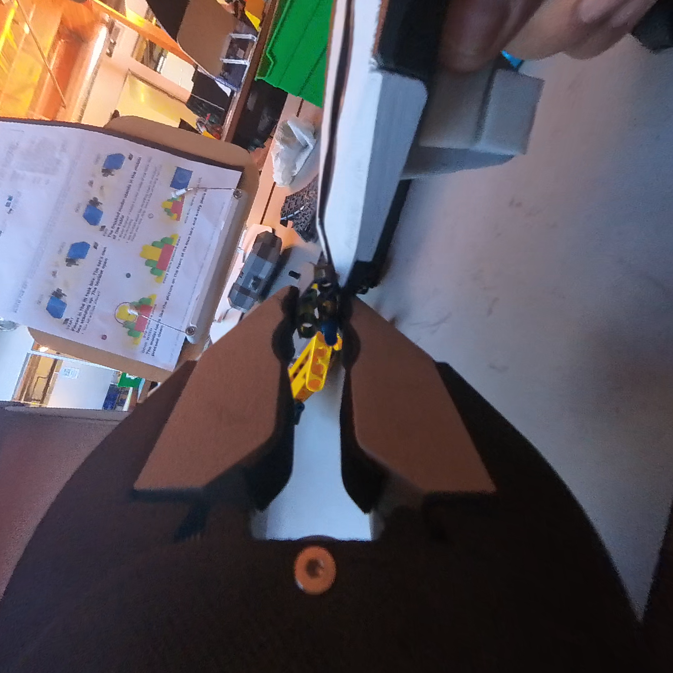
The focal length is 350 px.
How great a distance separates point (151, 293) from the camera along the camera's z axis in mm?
449

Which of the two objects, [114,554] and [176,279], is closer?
[114,554]

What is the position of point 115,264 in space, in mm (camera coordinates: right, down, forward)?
(-296, -98, 448)

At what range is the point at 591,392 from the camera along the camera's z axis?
0.12m

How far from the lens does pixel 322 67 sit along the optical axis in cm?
38.2

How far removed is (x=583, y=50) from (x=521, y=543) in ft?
0.50

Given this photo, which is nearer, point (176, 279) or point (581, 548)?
point (581, 548)

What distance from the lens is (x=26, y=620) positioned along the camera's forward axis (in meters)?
0.05

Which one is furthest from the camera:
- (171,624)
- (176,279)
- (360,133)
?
(176,279)

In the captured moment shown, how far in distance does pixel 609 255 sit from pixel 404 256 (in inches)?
4.54

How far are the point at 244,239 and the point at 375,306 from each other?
1.611 ft

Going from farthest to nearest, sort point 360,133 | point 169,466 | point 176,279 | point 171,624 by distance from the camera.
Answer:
point 176,279 > point 360,133 > point 169,466 > point 171,624

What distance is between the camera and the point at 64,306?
439mm

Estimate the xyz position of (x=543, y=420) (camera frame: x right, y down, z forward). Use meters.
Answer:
(0.073, 0.030, 0.130)

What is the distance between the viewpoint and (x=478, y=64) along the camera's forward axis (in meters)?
0.09

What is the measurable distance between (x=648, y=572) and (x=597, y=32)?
0.517ft

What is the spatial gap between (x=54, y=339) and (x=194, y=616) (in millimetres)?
526

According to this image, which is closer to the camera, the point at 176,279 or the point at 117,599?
the point at 117,599

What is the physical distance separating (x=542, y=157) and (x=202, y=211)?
415 millimetres

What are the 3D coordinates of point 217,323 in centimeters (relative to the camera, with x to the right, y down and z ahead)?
(-22.5, -2.7, 64.3)

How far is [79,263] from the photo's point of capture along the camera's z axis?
446 millimetres

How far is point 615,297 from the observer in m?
0.12

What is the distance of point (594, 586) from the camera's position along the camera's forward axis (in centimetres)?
5.5
